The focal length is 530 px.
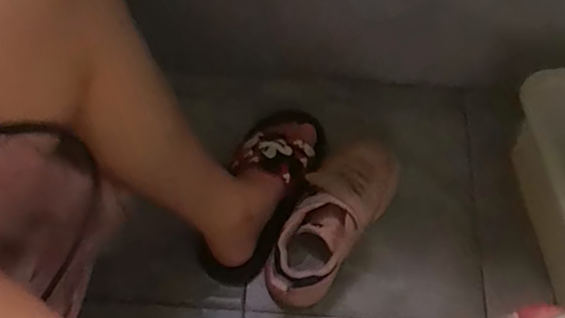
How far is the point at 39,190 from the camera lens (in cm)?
35.4

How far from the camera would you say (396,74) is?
0.79m

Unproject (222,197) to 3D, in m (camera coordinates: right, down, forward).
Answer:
(-0.066, 0.042, 0.580)

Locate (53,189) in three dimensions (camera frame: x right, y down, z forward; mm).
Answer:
(-157, 21, 361)

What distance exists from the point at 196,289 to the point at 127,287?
0.09 metres

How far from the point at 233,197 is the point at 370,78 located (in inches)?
12.73

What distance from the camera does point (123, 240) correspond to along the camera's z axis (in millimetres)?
680

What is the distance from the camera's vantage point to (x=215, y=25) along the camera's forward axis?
2.349ft

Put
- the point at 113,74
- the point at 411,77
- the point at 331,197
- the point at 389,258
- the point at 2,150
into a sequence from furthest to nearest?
the point at 411,77
the point at 389,258
the point at 331,197
the point at 113,74
the point at 2,150

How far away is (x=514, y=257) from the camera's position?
68.6 cm

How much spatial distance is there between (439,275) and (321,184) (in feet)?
0.71

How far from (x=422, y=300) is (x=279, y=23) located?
0.41 meters

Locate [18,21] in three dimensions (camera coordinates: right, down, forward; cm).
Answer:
(-15.4, -8.0, 30.8)

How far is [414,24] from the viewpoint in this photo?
735 millimetres

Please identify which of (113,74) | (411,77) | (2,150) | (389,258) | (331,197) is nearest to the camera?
(2,150)

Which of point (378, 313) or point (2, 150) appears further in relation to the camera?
point (378, 313)

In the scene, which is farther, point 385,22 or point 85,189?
point 385,22

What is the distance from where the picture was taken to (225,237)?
611mm

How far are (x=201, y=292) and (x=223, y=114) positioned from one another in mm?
287

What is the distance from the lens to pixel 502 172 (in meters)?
0.73

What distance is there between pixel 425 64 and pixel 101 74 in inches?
20.91

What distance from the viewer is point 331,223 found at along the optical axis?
2.086 feet

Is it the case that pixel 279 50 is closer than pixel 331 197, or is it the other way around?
pixel 331 197
